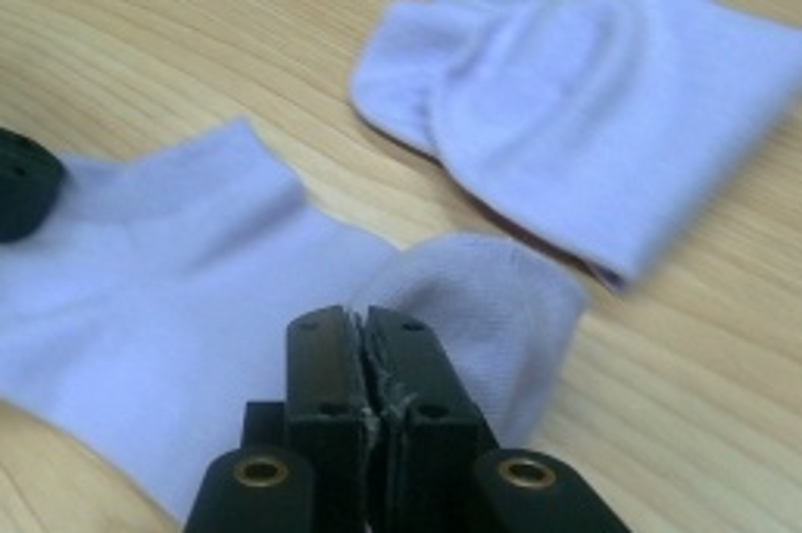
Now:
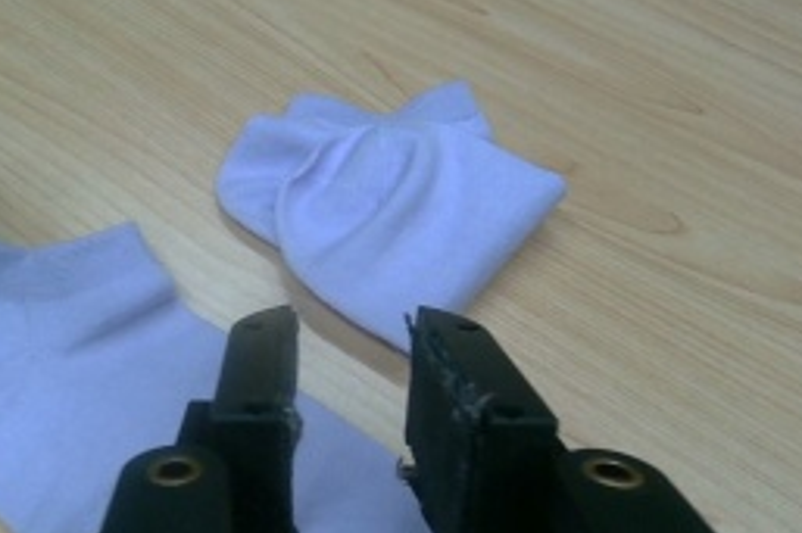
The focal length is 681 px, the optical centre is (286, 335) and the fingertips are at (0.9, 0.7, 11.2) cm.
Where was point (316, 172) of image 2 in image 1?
[478, 61]
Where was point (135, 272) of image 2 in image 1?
[254, 174]
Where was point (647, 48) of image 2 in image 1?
out of view
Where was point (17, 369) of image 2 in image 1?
[123, 300]
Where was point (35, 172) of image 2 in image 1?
[136, 91]
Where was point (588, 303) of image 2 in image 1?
out of view
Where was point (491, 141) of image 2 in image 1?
[716, 3]
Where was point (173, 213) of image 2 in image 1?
[299, 126]
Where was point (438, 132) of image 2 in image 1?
out of view
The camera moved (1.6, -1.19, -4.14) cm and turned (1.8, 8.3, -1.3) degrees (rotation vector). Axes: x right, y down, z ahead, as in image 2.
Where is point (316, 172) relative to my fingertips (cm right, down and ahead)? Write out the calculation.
Match in image 1: (478, 61)
Lens distortion: small
Corrected for the turn = (478, 61) rotated by (-1.8, -8.3, 1.3) degrees = (379, 96)
Disparity in y = 96 - 172 = -76 px
Pixels from centre = 96 - 335 = -239 px
Depth = (focal length × move down - pixels from centre × move ahead) / disparity = (681 × (-1.19) - (-239) × (-4.14)) / (-76) = (-810.39 - 989.46) / (-76) = -1799.85 / (-76) = 23.7 cm
Right of the camera = (x - centre x) × depth / focal length = (316 - 286) × 23.7 / 681 = 1.0 cm
Down from the camera = (y - centre y) × depth / focal length = (172 - 335) × 23.7 / 681 = -5.7 cm
Offset = (right, down, depth) - fingertips = (1.0, -5.7, 23.7) - (0.9, 0.7, 11.2) = (0.1, -6.4, 12.5) cm
Would the fingertips close on that exact spot? no
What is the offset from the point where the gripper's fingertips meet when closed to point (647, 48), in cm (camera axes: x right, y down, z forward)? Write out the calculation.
Match in image 1: out of view, so can't triangulate
Estimated depth ≈ 28.9 cm
Right of the camera ≈ 15.5 cm
Down from the camera ≈ -12.4 cm
Offset = (right, down, depth) - fingertips = (15.5, -12.4, 28.9) - (0.9, 0.7, 11.2) = (14.6, -13.1, 17.7) cm
Would the fingertips close on that exact spot? no
